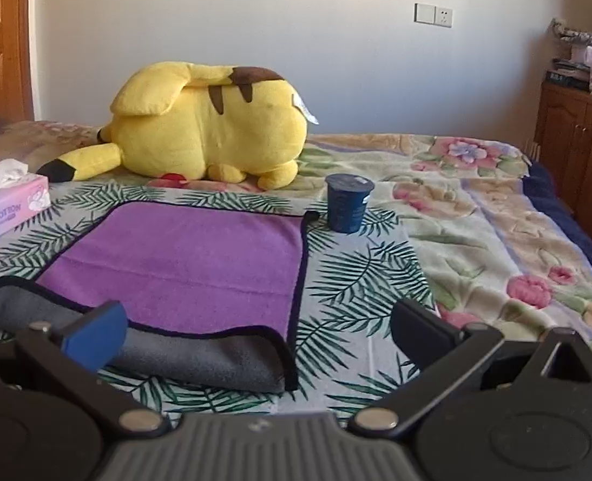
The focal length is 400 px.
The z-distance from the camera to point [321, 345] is 13.8 inches.
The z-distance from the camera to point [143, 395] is 10.8 inches.
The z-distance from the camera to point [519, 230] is 24.9 inches.
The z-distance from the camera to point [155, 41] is 60.9 inches.
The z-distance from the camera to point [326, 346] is 13.8 inches.
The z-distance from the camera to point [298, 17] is 58.4 inches.
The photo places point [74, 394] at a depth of 2.4 inches.
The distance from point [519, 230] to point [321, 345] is 18.9 inches.
